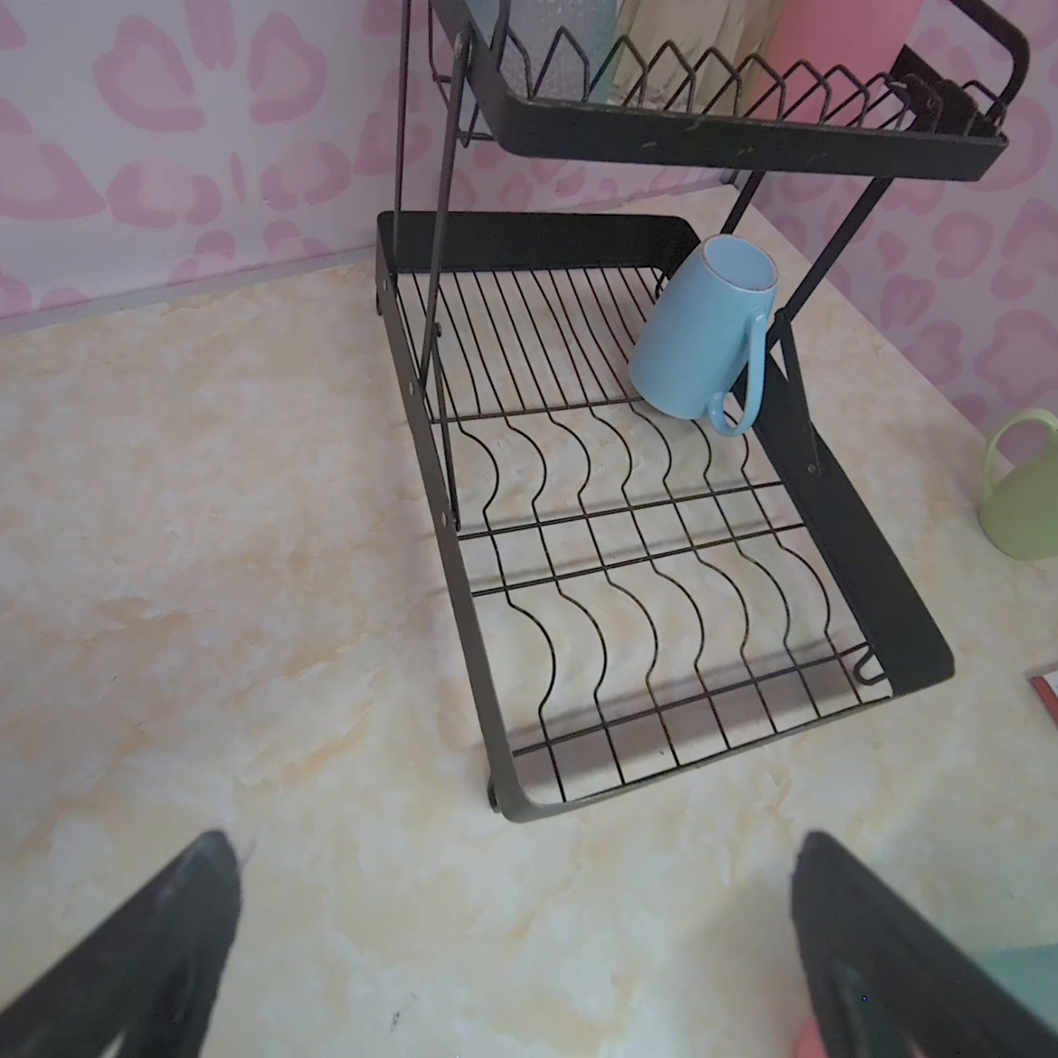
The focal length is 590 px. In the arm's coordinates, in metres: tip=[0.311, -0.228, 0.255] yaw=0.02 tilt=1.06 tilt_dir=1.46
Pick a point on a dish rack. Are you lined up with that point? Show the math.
Dish rack: pixel (687, 604)
Going straight down, the gripper lands at: (408, 916)
Error right in the image ~ 0.168 m
Error up in the image ~ 0.165 m
Image right, in the arm's axes = (cos(yaw), sin(yaw)) = (cos(0.02), sin(0.02)) = (1.000, 0.020)
Image up, in the arm's axes = (-sin(yaw), cos(yaw)) = (-0.020, 1.000)
Move = error right * image right + error up * image up = 0.168 * (1.000, 0.020) + 0.165 * (-0.020, 1.000) = (0.165, 0.168) m
Goal = tip + move = (0.311, -0.228) + (0.165, 0.168) = (0.476, -0.060) m
Length of the move = sqrt(0.165**2 + 0.168**2) = 0.235 m
Lined up (within 0.02 m)? 0.235 >= 0.02, so no
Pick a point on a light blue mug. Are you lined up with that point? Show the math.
Light blue mug: pixel (704, 332)
Going straight down, the gripper lands at: (408, 916)
Error right in the image ~ 0.170 m
Error up in the image ~ 0.322 m
Image right, in the arm's axes = (cos(yaw), sin(yaw)) = (cos(0.02), sin(0.02)) = (1.000, 0.020)
Image up, in the arm's axes = (-sin(yaw), cos(yaw)) = (-0.020, 1.000)
Move = error right * image right + error up * image up = 0.170 * (1.000, 0.020) + 0.322 * (-0.020, 1.000) = (0.164, 0.325) m
Goal = tip + move = (0.311, -0.228) + (0.164, 0.325) = (0.475, 0.097) m
Length of the move = sqrt(0.164**2 + 0.325**2) = 0.364 m
Lined up (within 0.02 m)? 0.364 >= 0.02, so no
